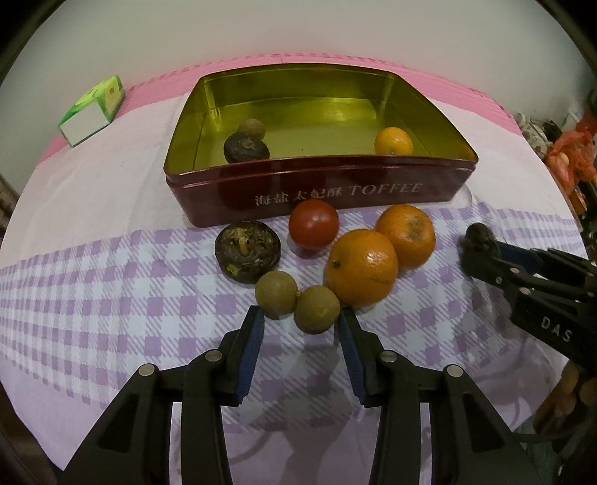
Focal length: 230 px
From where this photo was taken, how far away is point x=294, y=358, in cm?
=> 11.9
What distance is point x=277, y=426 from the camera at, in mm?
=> 101
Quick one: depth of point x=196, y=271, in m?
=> 0.139
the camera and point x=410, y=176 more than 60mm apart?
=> yes
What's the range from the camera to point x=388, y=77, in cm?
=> 20.8
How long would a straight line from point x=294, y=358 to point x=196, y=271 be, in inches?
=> 3.2
